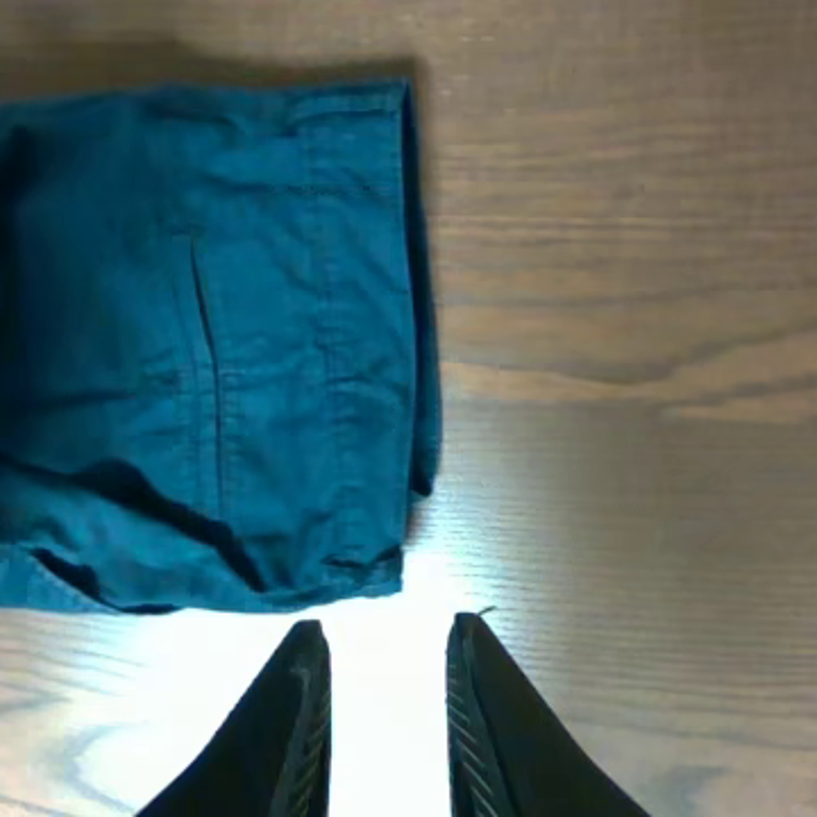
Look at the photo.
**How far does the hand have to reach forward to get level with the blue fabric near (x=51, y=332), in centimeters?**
around 26 centimeters

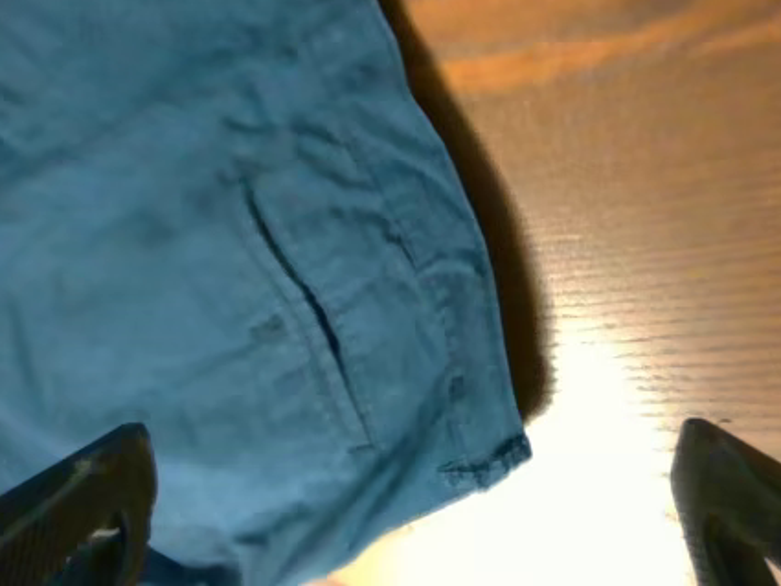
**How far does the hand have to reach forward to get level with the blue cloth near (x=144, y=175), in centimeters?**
around 23 centimeters

